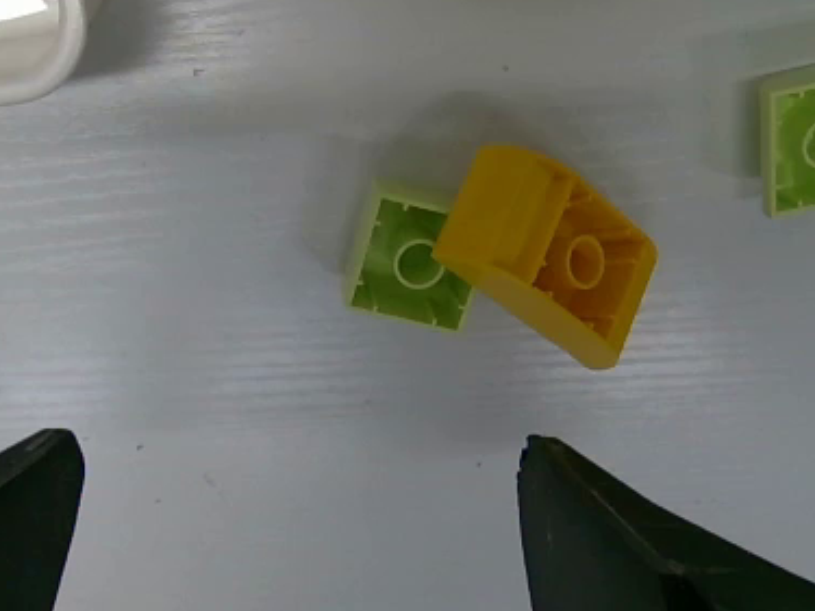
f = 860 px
With a tolerance of 2 inches, is the gripper pointed at the orange brick at (x=559, y=253)? (yes/no)
Answer:
no
How much does the wrist need to advance for the fingertips to be even with the orange brick at (x=559, y=253)? [inches]
Answer:
2.7 inches
